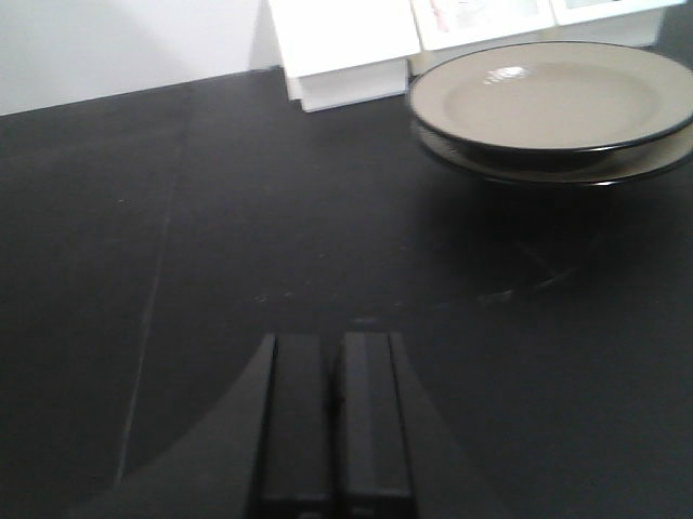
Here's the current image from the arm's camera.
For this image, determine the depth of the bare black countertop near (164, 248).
461 mm.
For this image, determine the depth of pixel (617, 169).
363 mm.
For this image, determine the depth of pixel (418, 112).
439 mm.
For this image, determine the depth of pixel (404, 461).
81 mm.
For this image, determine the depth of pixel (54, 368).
363 mm.
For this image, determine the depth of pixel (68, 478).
293 mm.
